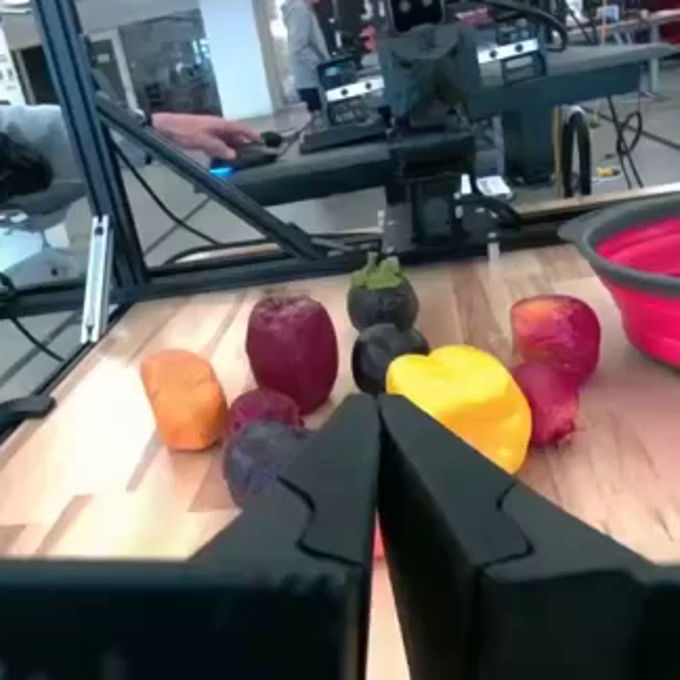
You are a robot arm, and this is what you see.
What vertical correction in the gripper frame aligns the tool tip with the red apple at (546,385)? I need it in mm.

down: 121 millimeters

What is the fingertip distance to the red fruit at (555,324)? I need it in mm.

~357 millimeters

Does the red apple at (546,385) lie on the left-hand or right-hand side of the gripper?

right

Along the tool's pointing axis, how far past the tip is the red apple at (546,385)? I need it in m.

~0.255 meters

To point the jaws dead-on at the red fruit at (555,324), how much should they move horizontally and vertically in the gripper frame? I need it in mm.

right: 141 millimeters; down: 106 millimeters

